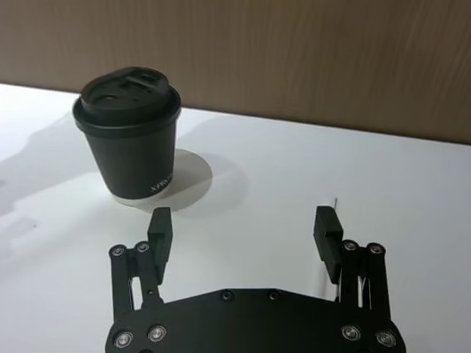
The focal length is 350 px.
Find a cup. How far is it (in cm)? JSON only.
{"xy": [127, 111], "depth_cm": 25.9}
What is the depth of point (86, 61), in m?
0.468
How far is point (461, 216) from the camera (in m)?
0.325
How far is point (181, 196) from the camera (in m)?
0.338
